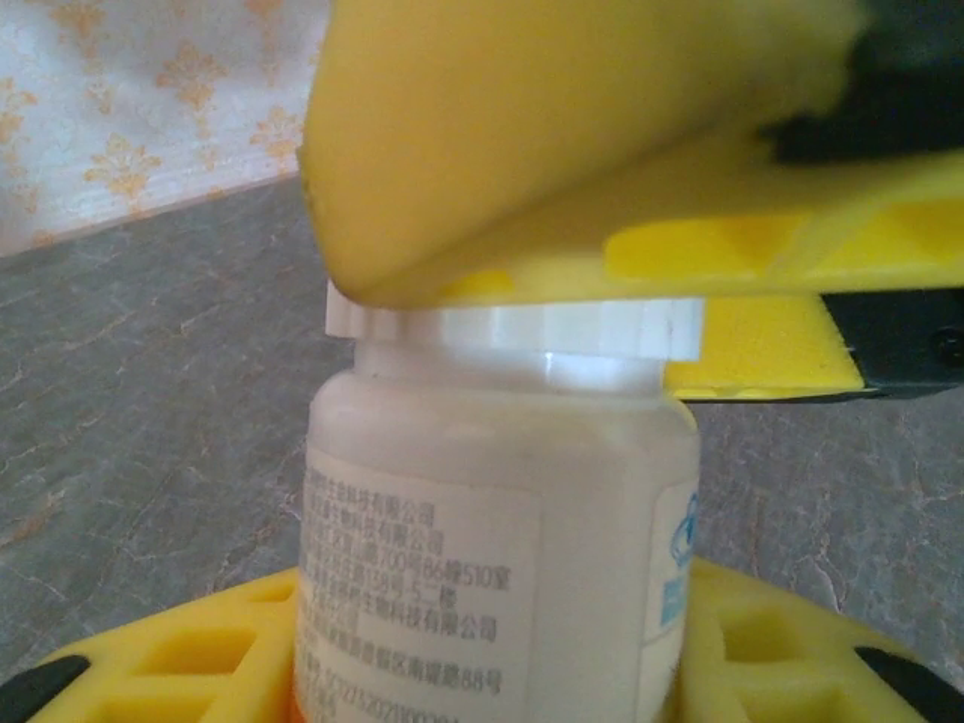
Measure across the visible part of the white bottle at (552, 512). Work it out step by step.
Real size: about 4.0 cm
Edge pixels: (305, 506), (694, 516)
Size in the image = sqrt((694 - 305)^2 + (516 - 506)^2) = 389 px
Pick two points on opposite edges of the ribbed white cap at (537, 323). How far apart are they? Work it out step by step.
Real size: about 4.0 cm
Edge pixels: (328, 314), (701, 330)
Size in the image = sqrt((701 - 328)^2 + (330 - 314)^2) = 373 px
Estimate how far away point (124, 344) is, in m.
0.383
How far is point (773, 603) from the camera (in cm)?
6.8
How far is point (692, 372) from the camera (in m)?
0.095
